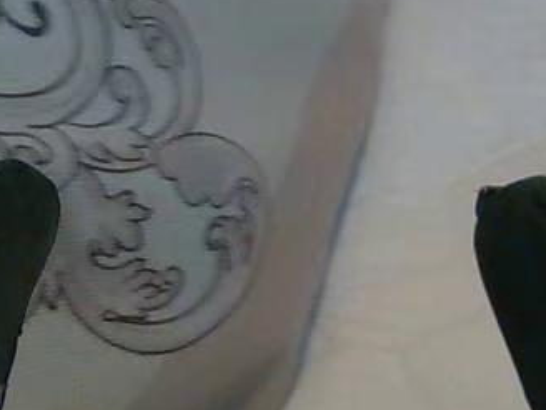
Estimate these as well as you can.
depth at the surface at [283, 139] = 33 centimetres
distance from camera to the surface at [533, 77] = 50 centimetres
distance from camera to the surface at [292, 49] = 35 centimetres
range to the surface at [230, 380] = 29 centimetres
